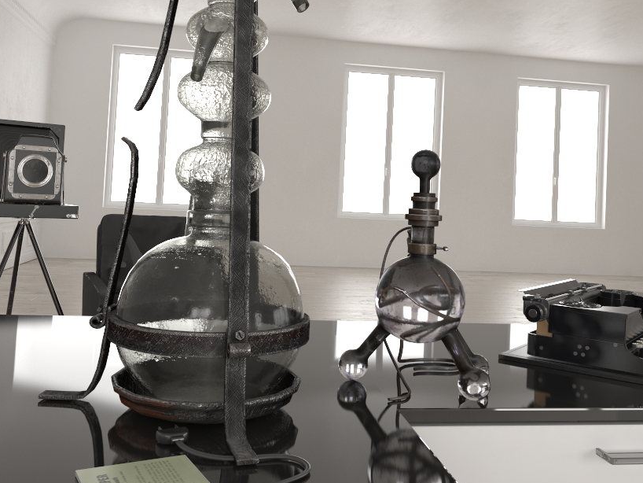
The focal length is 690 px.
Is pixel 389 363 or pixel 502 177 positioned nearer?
pixel 389 363

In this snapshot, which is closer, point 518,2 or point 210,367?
point 210,367

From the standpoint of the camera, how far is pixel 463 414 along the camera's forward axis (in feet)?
2.77

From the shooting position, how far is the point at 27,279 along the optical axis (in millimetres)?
8433

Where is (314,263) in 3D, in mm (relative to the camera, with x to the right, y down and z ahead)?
(-122, 353, 11728)

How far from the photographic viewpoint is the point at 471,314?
24.0 feet

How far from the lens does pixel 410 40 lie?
36.8 ft

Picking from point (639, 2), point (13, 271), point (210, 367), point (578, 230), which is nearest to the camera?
point (210, 367)

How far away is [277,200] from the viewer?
37.9ft

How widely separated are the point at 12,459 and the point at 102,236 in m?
3.97

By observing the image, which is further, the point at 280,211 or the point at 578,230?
the point at 578,230

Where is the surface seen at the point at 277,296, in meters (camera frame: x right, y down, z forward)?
(-0.05, 0.06, 0.75)

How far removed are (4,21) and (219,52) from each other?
888 centimetres

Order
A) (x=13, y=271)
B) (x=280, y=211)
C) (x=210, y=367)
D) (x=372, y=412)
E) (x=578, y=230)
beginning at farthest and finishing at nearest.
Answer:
(x=578, y=230)
(x=280, y=211)
(x=13, y=271)
(x=372, y=412)
(x=210, y=367)

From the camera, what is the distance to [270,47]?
1137 cm

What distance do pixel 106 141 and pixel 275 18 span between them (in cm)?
337

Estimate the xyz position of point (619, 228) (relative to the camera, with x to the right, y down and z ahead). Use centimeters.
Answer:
(541, -23, 1250)

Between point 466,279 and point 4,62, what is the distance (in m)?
7.08

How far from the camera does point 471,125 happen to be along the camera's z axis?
12.0 meters

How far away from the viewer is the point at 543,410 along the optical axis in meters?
0.86

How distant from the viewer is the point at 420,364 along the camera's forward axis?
41.7 inches

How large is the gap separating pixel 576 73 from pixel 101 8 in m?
8.16

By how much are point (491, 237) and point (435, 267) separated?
11617 millimetres
